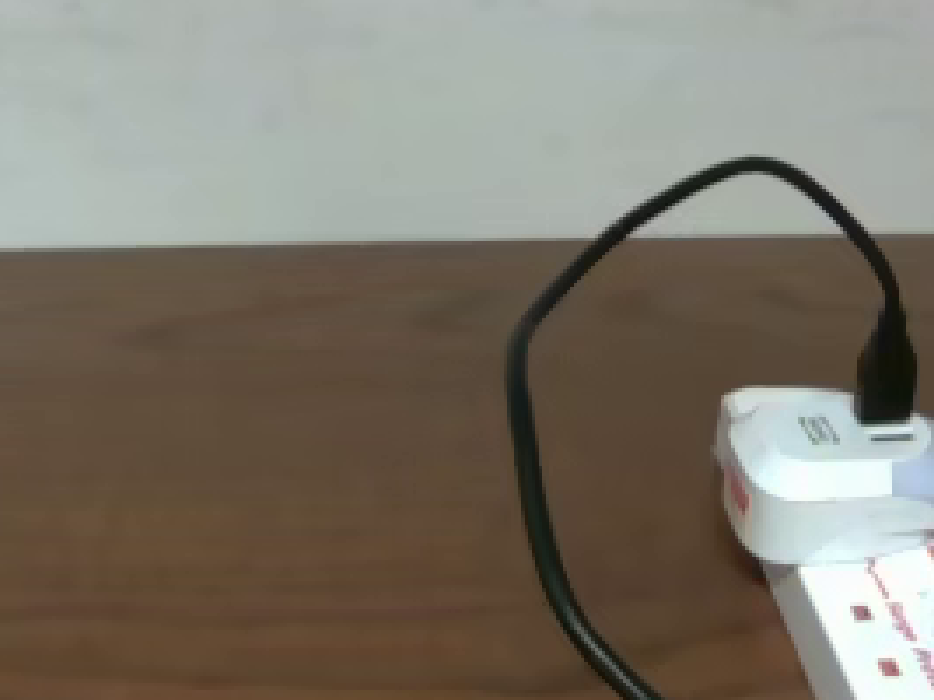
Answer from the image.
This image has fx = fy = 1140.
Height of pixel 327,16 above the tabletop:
11.8cm
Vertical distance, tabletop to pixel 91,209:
2.3cm
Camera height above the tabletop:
24.0cm
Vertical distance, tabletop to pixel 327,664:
0.0cm
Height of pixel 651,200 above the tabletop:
2.2cm
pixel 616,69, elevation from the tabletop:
8.9cm
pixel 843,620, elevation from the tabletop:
2.3cm
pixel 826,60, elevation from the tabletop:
9.2cm
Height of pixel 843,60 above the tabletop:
9.2cm
